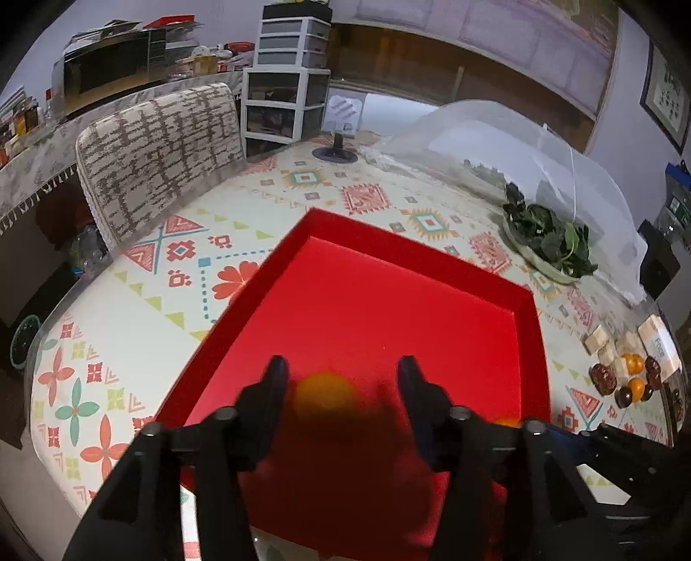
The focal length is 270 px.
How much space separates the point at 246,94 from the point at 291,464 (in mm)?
1600

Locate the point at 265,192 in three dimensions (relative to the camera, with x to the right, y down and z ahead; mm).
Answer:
(-100, -129, 314)

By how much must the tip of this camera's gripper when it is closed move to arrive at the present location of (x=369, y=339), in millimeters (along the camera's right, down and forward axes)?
(19, 0, 61)

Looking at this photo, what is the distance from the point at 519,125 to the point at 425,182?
0.903ft

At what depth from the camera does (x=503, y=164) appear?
1.428ft

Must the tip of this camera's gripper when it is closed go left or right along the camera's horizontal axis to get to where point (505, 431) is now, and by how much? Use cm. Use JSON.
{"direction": "right", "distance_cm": 5.3}

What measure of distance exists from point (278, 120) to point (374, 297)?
1383 millimetres

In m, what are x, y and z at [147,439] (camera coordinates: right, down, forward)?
(-0.062, 0.047, 0.057)

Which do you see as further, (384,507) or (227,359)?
(227,359)

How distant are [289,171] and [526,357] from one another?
0.382 m

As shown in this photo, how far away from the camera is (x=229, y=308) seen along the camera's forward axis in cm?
15.3

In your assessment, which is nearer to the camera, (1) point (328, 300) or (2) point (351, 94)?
(1) point (328, 300)

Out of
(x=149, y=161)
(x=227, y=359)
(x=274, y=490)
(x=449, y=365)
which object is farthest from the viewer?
(x=149, y=161)

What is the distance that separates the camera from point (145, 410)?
0.413 ft

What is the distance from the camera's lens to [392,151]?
0.423 m

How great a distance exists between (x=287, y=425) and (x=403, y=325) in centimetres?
11.7

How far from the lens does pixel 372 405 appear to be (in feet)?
0.520

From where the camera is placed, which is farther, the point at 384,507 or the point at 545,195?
the point at 545,195

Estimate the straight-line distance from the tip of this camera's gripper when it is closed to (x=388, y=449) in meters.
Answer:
0.068

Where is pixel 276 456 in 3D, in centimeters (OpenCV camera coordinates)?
(-3.8, 9.4, 12.8)

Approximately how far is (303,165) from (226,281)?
0.866 ft

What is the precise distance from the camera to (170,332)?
0.550 feet

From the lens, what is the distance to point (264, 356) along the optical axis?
16.9cm

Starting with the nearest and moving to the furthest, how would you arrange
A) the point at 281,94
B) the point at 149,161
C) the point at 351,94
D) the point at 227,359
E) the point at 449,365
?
the point at 227,359 → the point at 449,365 → the point at 149,161 → the point at 281,94 → the point at 351,94

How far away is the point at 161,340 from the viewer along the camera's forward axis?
0.162 meters

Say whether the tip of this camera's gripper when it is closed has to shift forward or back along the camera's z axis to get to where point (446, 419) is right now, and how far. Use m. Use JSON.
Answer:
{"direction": "back", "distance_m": 0.056}

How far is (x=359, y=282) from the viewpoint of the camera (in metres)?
0.229
